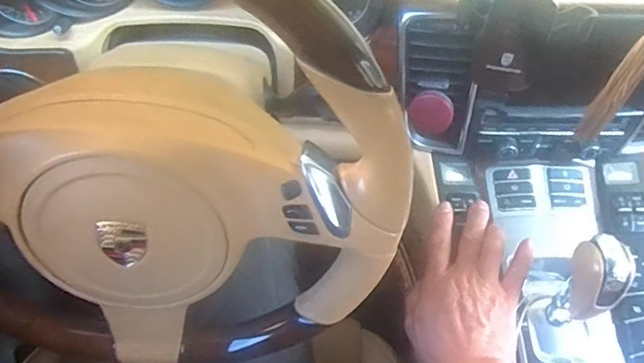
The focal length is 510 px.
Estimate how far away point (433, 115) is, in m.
0.50
